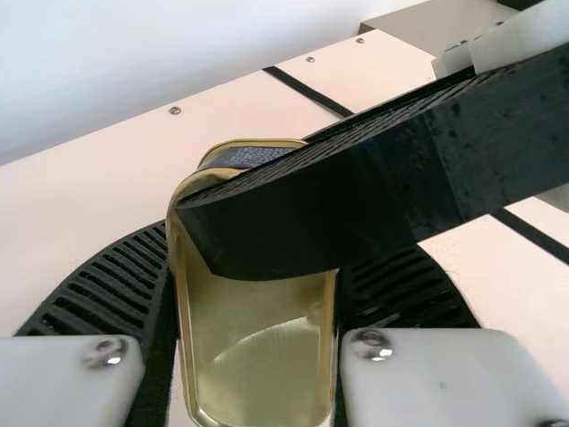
Between pixel <515, 215> and the black strip located at <309, 91>, what's the distance?
~31.8 centimeters
Between pixel <14, 114> and pixel <64, 367>, what's the distance?
~41.5 centimeters
Between pixel <336, 113> and pixel <115, 196>, what's the distance?
~30.4 centimeters
